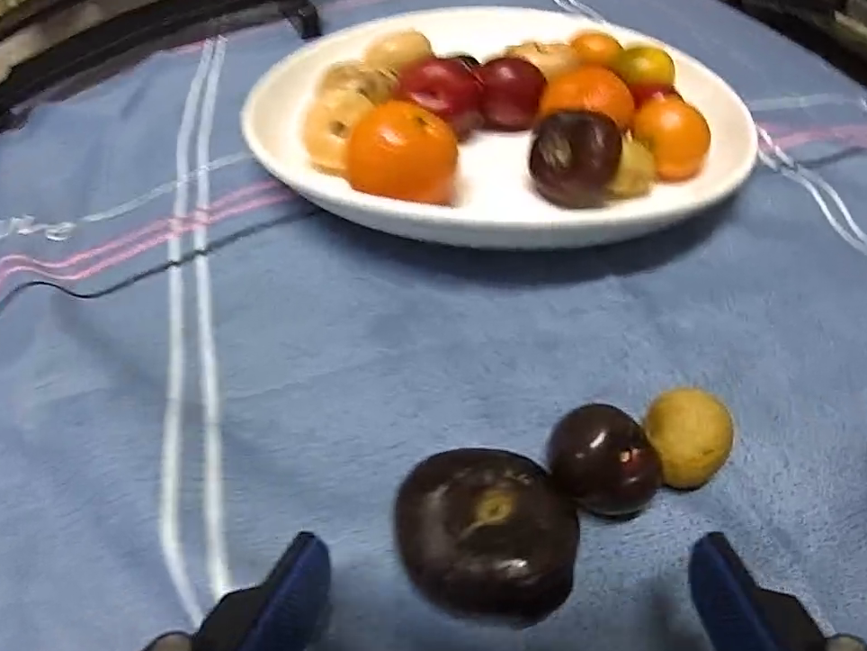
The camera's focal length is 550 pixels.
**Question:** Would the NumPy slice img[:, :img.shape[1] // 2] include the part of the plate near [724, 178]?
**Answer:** No.

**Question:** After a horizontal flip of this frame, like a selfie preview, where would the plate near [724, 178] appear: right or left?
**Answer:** Left.

